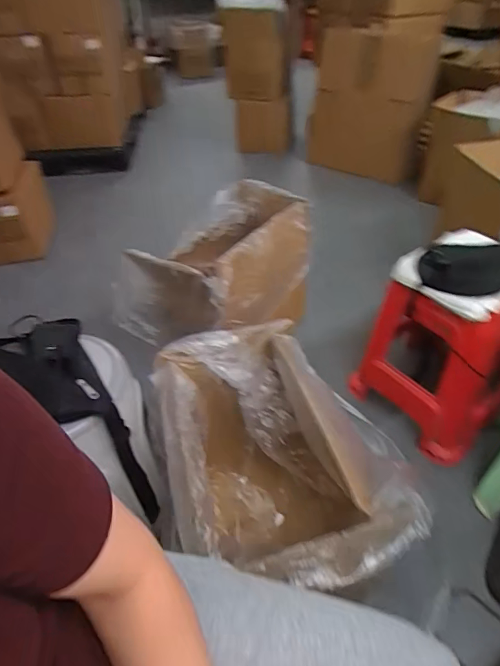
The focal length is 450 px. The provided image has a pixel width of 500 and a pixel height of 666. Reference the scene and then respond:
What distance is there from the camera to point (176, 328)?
122.9 centimetres

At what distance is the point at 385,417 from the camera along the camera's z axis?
1309 millimetres

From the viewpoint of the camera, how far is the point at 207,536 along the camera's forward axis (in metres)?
0.633

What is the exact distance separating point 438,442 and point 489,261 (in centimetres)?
47.1

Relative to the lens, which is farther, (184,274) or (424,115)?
(424,115)

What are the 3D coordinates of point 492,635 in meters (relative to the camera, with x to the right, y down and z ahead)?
(0.495, 0.619, 0.916)

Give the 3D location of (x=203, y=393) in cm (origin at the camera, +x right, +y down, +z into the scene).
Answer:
(-10.6, 14.0, 103.0)

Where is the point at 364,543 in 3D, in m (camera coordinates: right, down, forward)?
(0.155, 0.284, 0.606)

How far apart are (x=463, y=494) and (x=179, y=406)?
0.773 m

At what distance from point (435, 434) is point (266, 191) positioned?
2.859ft

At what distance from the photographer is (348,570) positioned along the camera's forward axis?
58.4 centimetres

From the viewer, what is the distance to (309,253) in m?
1.453

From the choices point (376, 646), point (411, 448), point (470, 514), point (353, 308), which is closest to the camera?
point (376, 646)

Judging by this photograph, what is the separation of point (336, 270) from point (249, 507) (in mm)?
1245

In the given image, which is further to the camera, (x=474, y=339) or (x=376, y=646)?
(x=474, y=339)

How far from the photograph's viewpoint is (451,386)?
1057 millimetres

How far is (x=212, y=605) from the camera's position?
0.402 m

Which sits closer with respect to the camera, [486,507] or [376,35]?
[486,507]

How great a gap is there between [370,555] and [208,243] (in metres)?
0.999

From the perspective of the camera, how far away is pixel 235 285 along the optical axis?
3.904 ft

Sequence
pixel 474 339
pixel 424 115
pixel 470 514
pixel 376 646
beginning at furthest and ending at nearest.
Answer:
pixel 424 115, pixel 470 514, pixel 474 339, pixel 376 646

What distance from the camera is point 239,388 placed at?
94.2 centimetres

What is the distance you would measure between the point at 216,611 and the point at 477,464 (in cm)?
102.4
